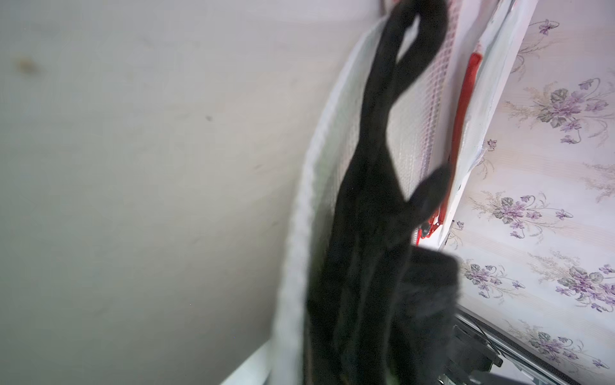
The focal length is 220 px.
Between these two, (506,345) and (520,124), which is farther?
(506,345)

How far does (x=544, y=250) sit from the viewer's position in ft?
1.78

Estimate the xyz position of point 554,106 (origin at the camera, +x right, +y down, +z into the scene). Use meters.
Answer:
(0.531, -0.166, 0.454)

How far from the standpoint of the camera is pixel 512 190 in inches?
21.51

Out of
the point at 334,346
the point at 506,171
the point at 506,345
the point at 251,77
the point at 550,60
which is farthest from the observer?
the point at 506,345

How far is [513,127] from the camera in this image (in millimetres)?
507

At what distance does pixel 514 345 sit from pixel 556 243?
0.34 meters

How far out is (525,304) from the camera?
0.61 meters

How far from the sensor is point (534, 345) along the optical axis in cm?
62.6

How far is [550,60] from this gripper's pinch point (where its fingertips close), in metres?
0.68

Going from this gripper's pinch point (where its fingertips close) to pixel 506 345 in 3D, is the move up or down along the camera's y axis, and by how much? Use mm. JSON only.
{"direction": "down", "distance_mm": 393}

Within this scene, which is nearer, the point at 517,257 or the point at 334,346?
the point at 334,346

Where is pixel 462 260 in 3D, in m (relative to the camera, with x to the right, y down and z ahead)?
(0.510, 0.213, 0.692)

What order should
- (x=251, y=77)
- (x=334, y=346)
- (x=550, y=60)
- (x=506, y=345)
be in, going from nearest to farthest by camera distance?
1. (x=251, y=77)
2. (x=334, y=346)
3. (x=550, y=60)
4. (x=506, y=345)

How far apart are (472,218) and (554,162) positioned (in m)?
0.21

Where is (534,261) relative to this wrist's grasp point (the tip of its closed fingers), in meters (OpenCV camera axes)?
(0.605, 0.124, 0.467)

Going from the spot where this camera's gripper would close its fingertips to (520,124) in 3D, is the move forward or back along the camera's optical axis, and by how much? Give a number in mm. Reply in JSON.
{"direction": "forward", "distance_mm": 402}

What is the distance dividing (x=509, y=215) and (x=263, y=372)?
0.74m

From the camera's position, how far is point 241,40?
40 millimetres

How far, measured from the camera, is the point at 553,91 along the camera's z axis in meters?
0.45

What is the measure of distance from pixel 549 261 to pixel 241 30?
83.0 cm

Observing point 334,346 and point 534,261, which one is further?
point 534,261

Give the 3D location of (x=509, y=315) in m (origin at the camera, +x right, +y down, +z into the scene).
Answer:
(0.620, 0.353, 0.647)

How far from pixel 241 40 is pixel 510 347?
999 mm

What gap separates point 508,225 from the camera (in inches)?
22.73

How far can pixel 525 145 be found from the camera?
0.50 meters
